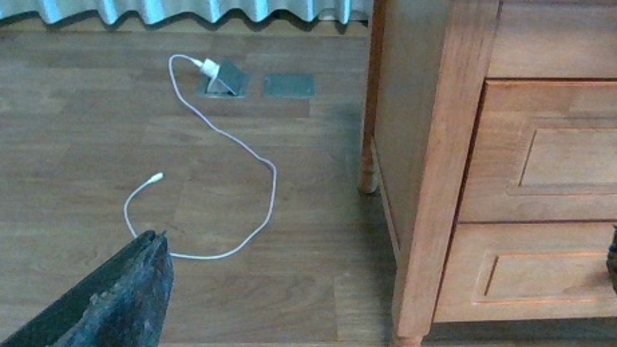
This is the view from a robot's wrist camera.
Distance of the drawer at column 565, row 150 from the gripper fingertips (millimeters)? 409 mm
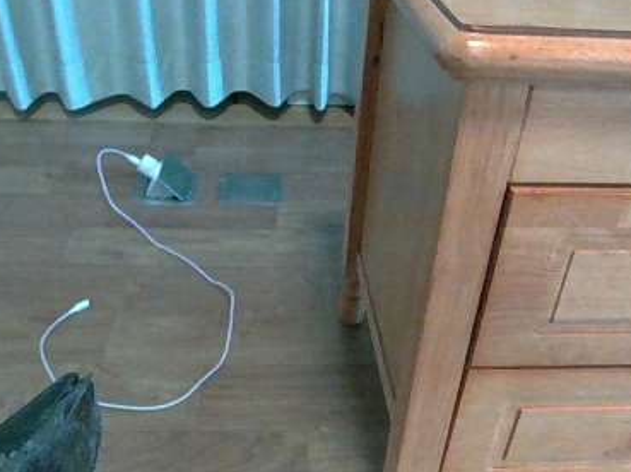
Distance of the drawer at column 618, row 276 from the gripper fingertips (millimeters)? 417 mm
